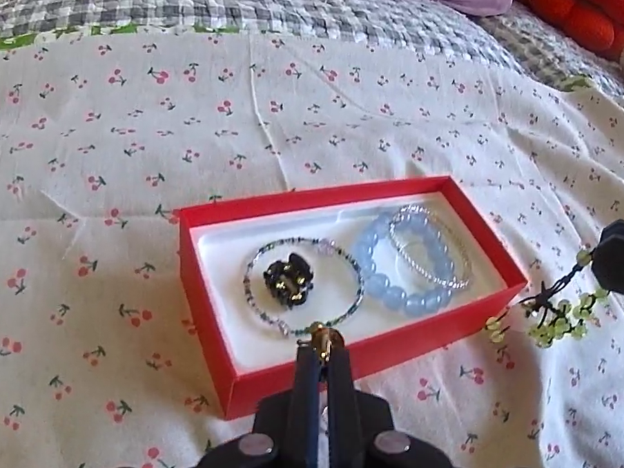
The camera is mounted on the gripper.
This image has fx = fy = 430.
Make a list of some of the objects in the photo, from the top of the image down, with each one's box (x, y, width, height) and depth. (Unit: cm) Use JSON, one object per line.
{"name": "red cushion", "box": [562, 1, 53, 52], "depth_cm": 69.4}
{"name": "red box", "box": [177, 176, 350, 243], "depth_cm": 16.8}
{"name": "thin multicolored bead bracelet", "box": [352, 205, 119, 112], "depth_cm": 23.7}

